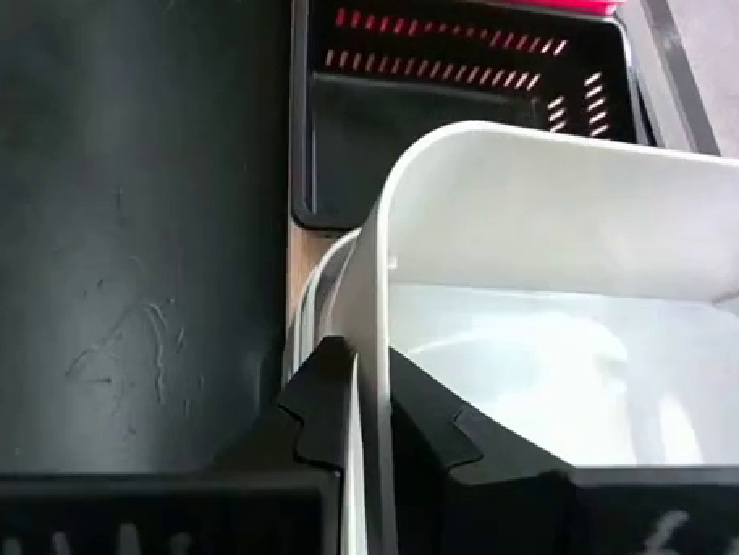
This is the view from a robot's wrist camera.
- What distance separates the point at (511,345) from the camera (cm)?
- ~17.1cm
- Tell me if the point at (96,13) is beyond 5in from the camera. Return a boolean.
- true
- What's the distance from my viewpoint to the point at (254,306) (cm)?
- ~28.9cm
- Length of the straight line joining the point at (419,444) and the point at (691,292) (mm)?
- ~161mm
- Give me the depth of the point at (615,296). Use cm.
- ~18.8cm
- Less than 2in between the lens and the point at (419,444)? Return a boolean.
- false
